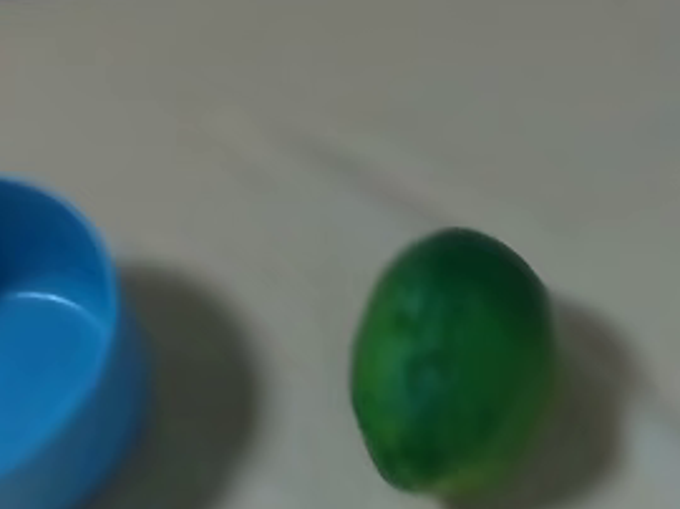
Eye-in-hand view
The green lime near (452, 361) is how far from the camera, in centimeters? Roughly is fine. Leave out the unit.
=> 43
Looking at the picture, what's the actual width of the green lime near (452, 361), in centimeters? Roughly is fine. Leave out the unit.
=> 6
